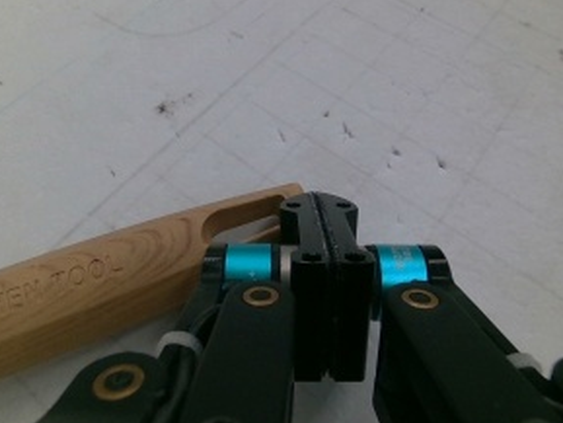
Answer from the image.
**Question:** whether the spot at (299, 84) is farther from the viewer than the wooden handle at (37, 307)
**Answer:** Yes.

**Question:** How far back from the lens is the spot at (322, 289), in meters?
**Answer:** Roughly 0.075 meters.

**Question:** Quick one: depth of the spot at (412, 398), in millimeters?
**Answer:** Depth: 65 millimeters.

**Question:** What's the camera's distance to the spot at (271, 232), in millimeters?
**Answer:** The depth is 99 millimeters.

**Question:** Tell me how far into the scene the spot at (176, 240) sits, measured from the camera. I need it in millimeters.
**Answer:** 90 millimeters or so.

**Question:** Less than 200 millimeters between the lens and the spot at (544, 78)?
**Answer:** Yes.

